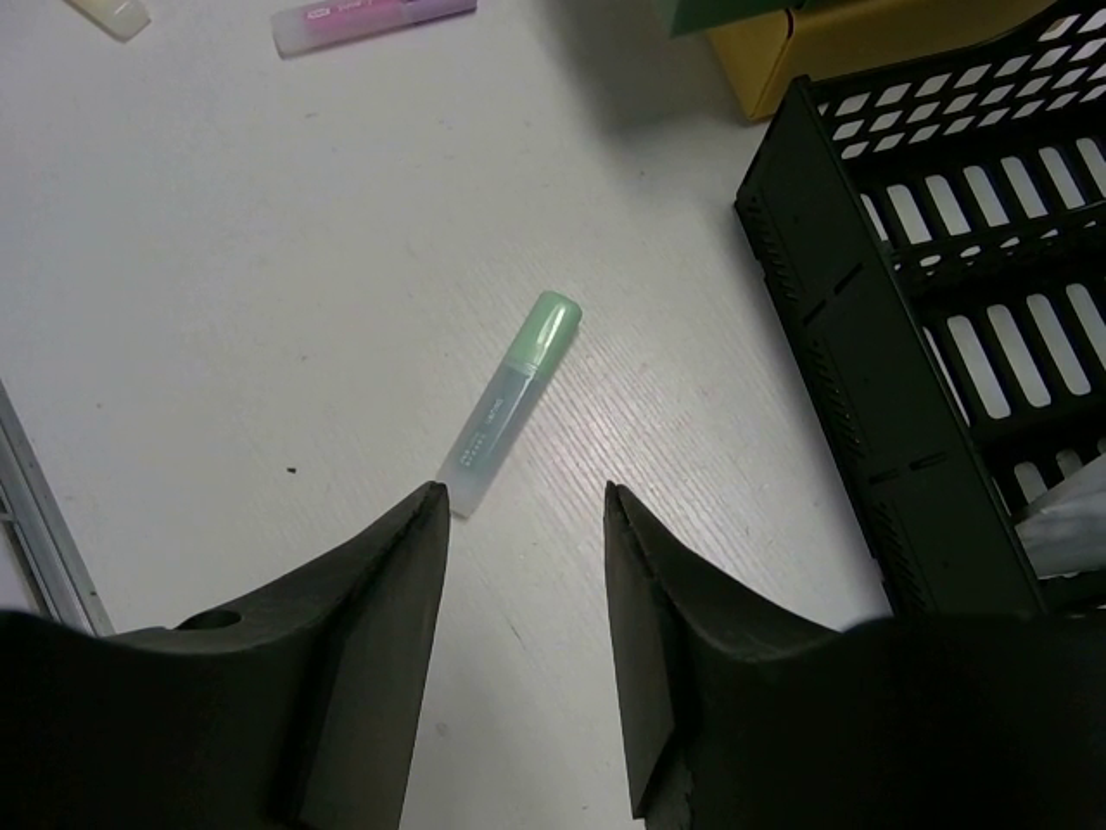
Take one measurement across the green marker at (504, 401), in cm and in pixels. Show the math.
Actual span: about 2.3 cm
Opposite edges: (486, 391), (528, 415)
Apparent span = sqrt((528 - 486)^2 + (415 - 391)^2) = 48 px
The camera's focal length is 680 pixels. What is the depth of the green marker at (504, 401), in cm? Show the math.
Distance from the camera = focal length * actual span / apparent span = 680 * 2.3 / 48 = 32.6 cm
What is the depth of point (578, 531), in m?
0.33
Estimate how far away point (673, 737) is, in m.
0.07
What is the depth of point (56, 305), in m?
0.35
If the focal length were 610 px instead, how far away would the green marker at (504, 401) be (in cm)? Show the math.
Distance from the camera = focal length * actual span / apparent span = 610 * 2.3 / 48 = 29.2 cm
